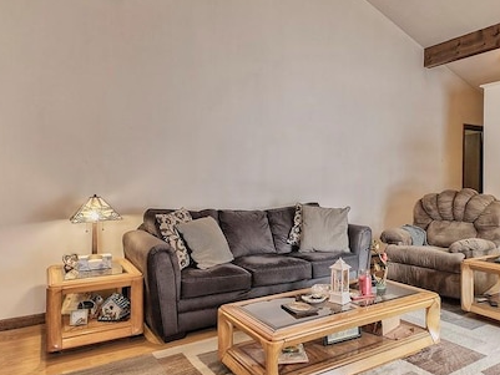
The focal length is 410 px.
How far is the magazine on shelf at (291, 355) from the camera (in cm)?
226.1
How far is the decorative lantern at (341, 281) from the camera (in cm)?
246.7
